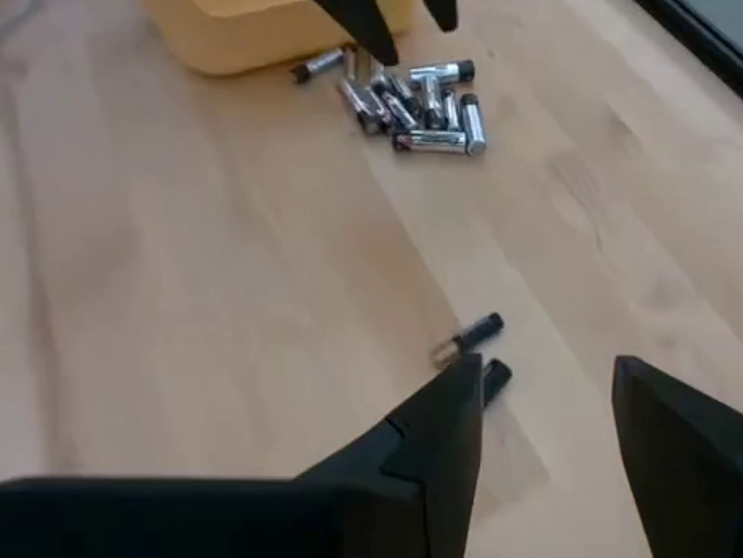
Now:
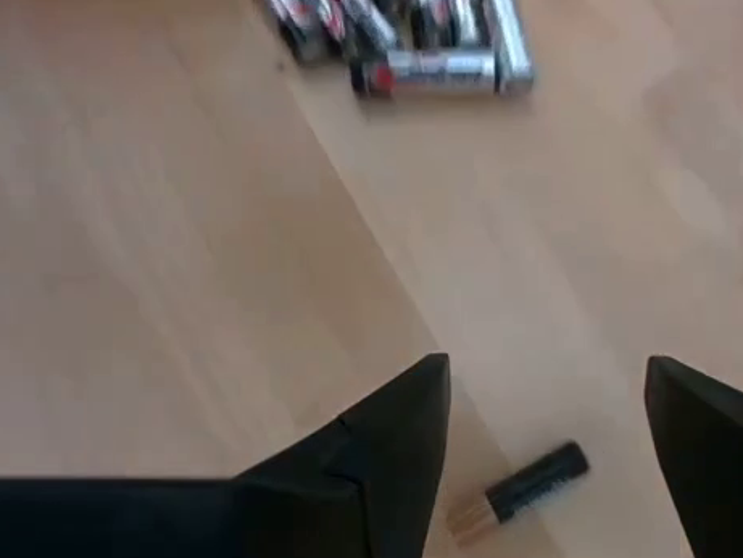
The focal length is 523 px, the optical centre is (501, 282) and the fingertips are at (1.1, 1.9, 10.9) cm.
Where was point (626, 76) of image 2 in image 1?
[537, 150]
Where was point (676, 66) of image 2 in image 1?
[566, 147]
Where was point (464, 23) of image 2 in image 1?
[452, 119]
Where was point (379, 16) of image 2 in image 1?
[408, 114]
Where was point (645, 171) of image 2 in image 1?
[545, 195]
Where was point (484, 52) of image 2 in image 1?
[461, 133]
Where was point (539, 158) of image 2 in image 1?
[486, 184]
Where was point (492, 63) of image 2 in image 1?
[464, 138]
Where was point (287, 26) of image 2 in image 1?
[361, 115]
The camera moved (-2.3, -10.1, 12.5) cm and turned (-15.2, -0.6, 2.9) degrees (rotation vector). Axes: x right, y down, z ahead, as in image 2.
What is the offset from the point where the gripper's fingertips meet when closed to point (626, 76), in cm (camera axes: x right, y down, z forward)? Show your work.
Same point in image 1: (537, 150)
Lens distortion: small
With the camera's turn undone = (537, 150) rotated by (15.2, 0.6, -2.9) degrees = (536, -14)
Parallax in x = 536 - 626 = -90 px
Pixels from centre = 536 - 501 = 35 px
Depth = (focal length * move right - pixels from centre * move ahead) / parallax = (523 * (-2.3) - 35 * 12.5) / (-90) = (-1202.9 - 437.5) / (-90) = -1640.4 / (-90) = 18.2 cm
Right of the camera = (x - centre x) * depth / focal length = (626 - 501) * 18.2 / 523 = 4.3 cm
Down from the camera = (y - centre y) * depth / focal length = (76 - 282) * 18.2 / 523 = -7.2 cm
Offset = (right, down, depth) - fingertips = (4.3, -7.2, 18.2) - (1.1, 1.9, 10.9) = (3.2, -9.1, 7.3) cm
Between the fingers? no
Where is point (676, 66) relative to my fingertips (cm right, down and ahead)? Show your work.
Same point in image 1: (566, 147)
Lens distortion: small
With the camera's turn undone = (566, 147) rotated by (15.2, 0.6, -2.9) degrees = (568, -20)
Parallax in x = 568 - 676 = -108 px
Pixels from centre = 568 - 501 = 67 px
Depth = (focal length * move right - pixels from centre * move ahead) / parallax = (523 * (-2.3) - 67 * 12.5) / (-108) = (-1202.9 - 837.5) / (-108) = -2040.4 / (-108) = 18.9 cm
Right of the camera = (x - centre x) * depth / focal length = (676 - 501) * 18.9 / 523 = 6.3 cm
Down from the camera = (y - centre y) * depth / focal length = (66 - 282) * 18.9 / 523 = -7.8 cm
Offset = (right, down, depth) - fingertips = (6.3, -7.8, 18.9) - (1.1, 1.9, 10.9) = (5.2, -9.7, 8.0) cm
Between the fingers? no
